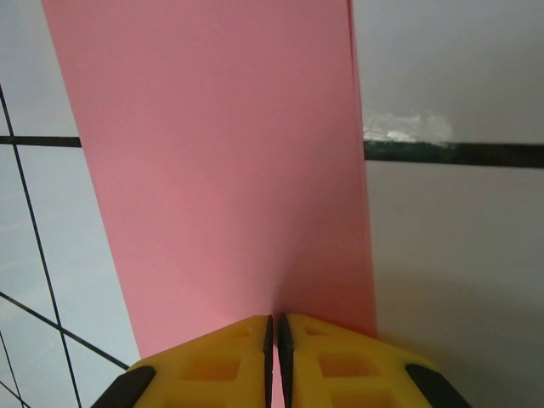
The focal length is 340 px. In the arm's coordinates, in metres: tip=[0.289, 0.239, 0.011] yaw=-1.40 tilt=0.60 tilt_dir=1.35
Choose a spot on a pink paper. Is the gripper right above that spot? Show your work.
Pink paper: at (216, 108)
Where the gripper would land: (279, 331)
Error right in the picture ≈ -0.016 m
Error up in the picture ≈ 0.061 m
Picture right, in the arm's axes = (cos(yaw), sin(yaw)) = (cos(-1.40), sin(-1.40)) = (0.170, -0.985)
Picture up, in the arm's axes = (-sin(yaw), cos(yaw)) = (0.985, 0.170)
Move = error right × picture right + error up × picture up = -0.016 × (0.170, -0.985) + 0.061 × (0.985, 0.170) = (0.057, 0.026) m
Goal = tip + move = (0.289, 0.239) + (0.057, 0.026) = (0.346, 0.265) m
Distance to move = √(0.057² + 0.026²) = 0.063 m
Lined up (within 0.02 m)? 0.063 ≥ 0.02, so no
